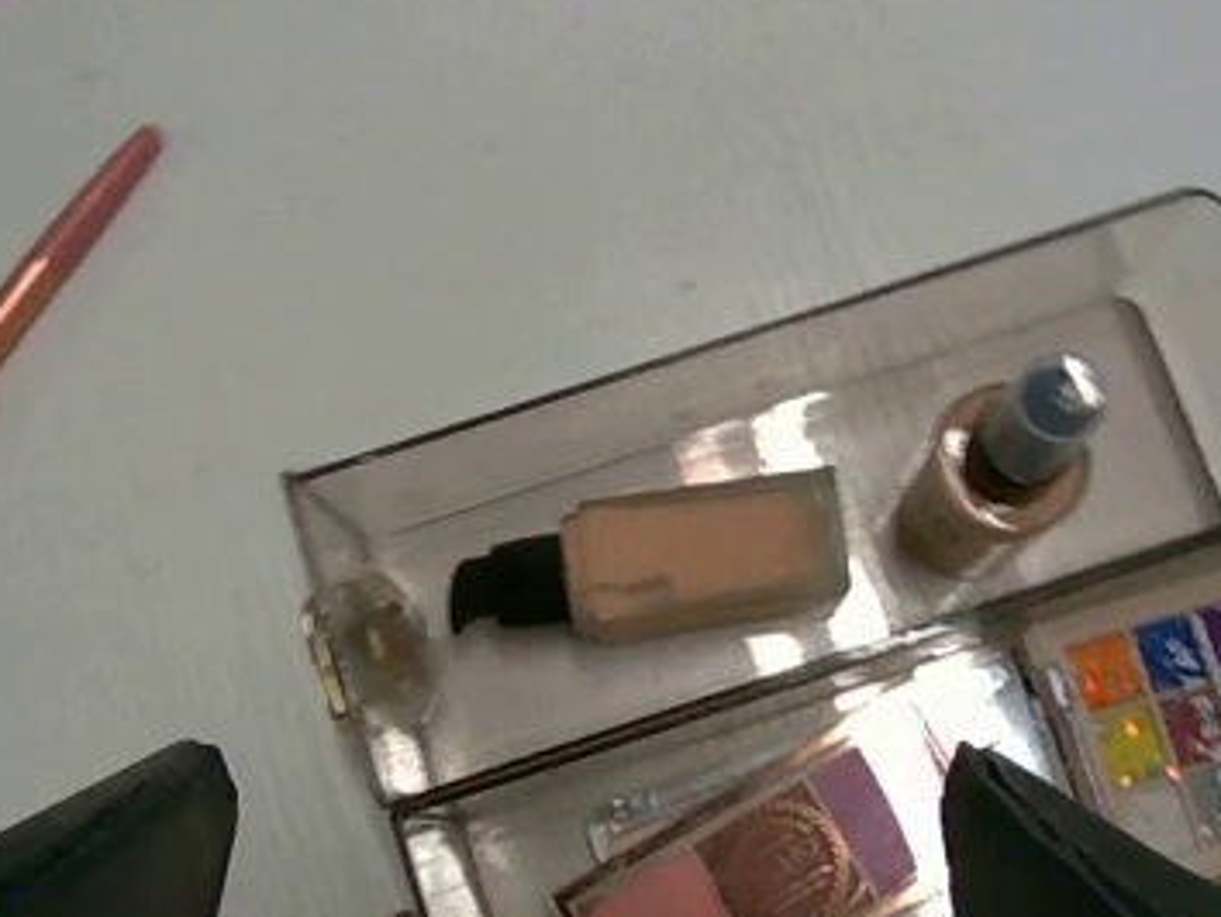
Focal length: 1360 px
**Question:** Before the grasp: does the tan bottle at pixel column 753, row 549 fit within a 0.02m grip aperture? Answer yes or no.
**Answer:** no

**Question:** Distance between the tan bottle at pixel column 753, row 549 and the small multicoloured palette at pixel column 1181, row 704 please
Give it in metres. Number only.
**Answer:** 0.113

